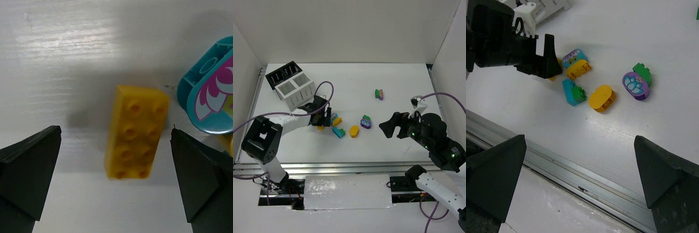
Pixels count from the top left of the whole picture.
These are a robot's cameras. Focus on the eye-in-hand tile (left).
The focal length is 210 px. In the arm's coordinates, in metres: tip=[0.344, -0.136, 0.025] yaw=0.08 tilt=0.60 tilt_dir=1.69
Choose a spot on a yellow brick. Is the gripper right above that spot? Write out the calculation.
Yellow brick: pixel (137, 132)
Where the gripper would land: (114, 132)
Gap right in the image ~ 0.016 m
Gap up in the image ~ 0.007 m
Image right, in the arm's axes = (cos(yaw), sin(yaw)) = (cos(0.08), sin(0.08)) = (0.997, 0.080)
Image up, in the arm's axes = (-sin(yaw), cos(yaw)) = (-0.080, 0.997)
Move = gap right * image right + gap up * image up = 0.016 * (0.997, 0.080) + 0.007 * (-0.080, 0.997) = (0.015, 0.008) m
New position = tip + move = (0.344, -0.136) + (0.015, 0.008) = (0.359, -0.128) m
Distance to move = sqrt(0.015**2 + 0.008**2) = 0.017 m
Lined up (within 0.02 m)? 0.017 < 0.02, so yes
